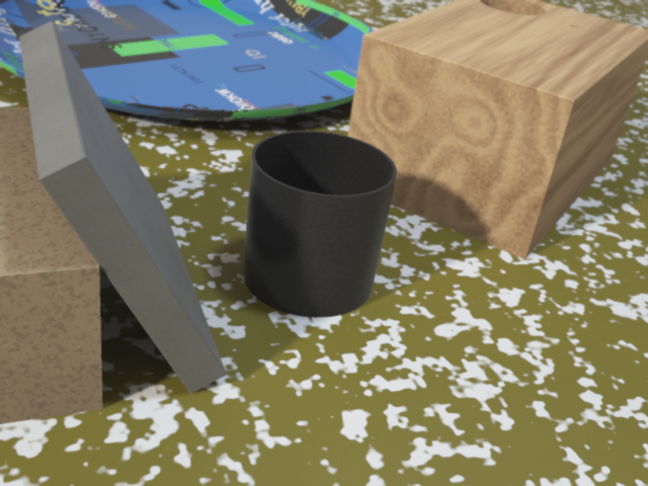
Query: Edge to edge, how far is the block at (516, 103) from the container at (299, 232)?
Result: Around 5 cm.
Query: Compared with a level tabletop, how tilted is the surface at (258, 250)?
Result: Around 89°.
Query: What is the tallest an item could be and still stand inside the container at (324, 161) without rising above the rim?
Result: Around 5 cm.
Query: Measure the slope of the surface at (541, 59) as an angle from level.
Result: Around 0°.
